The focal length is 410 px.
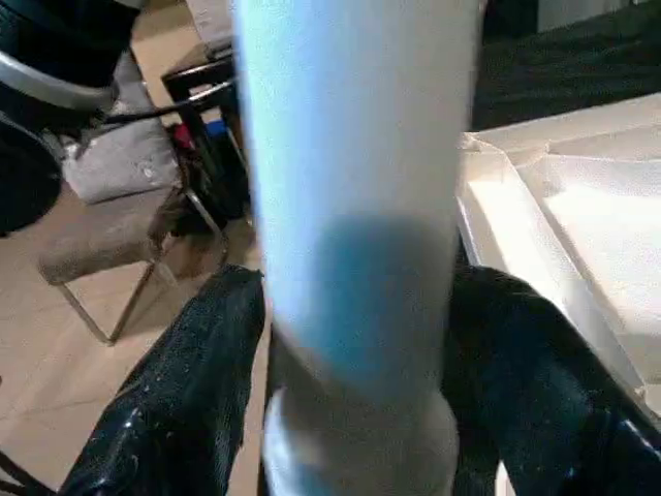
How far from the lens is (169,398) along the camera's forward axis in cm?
6.1

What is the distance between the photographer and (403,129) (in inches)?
2.49

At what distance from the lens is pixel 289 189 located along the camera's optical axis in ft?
0.229

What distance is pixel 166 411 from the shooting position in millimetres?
59

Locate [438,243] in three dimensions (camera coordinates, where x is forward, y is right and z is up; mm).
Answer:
(74, 20, 2)

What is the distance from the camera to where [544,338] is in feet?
0.229

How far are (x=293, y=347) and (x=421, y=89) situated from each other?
0.178ft

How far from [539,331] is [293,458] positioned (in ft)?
0.197

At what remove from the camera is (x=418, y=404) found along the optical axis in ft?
0.287

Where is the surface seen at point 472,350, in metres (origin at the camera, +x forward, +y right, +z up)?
(0.084, 0.030, -0.020)

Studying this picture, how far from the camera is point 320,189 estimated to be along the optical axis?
0.067 metres

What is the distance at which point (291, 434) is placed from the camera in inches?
3.64

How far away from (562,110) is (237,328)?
2.086 feet

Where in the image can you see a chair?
(103, 239)
